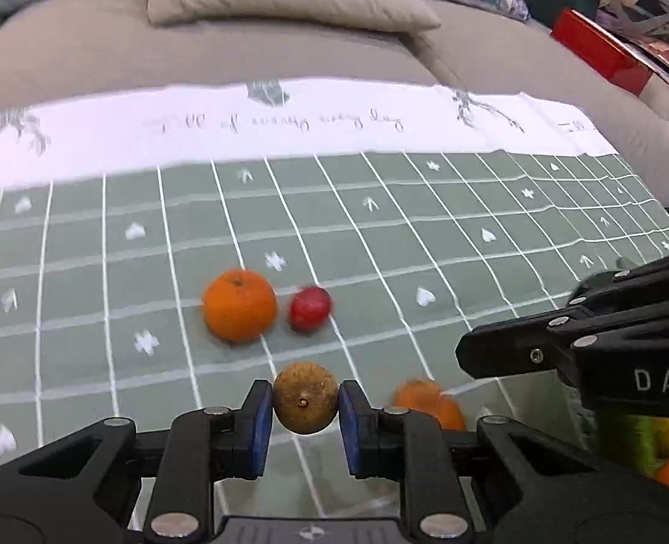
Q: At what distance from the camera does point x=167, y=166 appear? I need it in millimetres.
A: 368 millimetres
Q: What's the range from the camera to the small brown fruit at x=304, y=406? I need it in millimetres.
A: 148 millimetres
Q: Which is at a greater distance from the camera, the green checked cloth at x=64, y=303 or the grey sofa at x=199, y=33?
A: the grey sofa
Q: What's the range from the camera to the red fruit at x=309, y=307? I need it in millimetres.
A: 277 millimetres
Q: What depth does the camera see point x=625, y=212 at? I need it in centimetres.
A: 48.7 centimetres
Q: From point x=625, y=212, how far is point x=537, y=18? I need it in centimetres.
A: 89.3 centimetres
